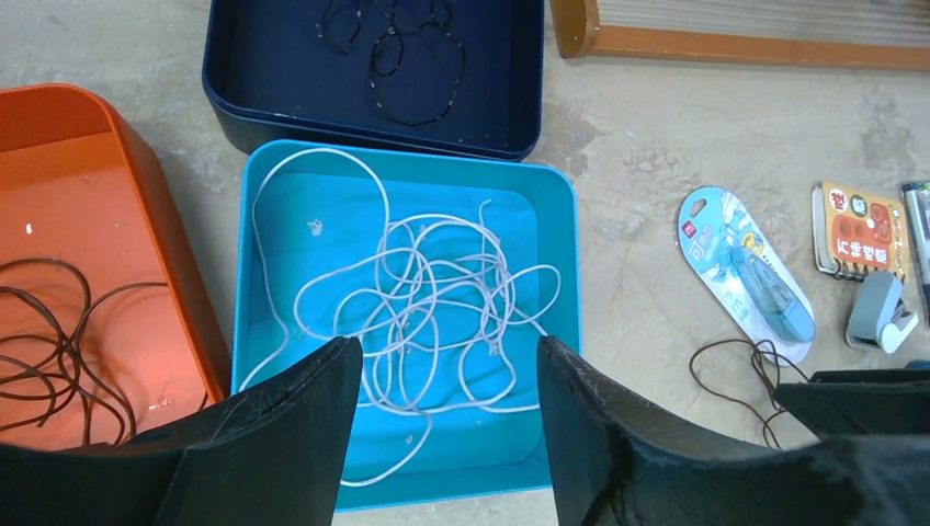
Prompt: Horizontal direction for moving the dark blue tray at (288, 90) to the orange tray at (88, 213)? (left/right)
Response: Left

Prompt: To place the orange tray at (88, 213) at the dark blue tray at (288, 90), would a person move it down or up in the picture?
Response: Up

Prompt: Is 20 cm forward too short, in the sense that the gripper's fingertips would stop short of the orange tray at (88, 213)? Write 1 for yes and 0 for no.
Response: 0

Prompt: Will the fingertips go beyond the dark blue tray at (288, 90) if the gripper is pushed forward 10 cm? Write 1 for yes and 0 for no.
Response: 0

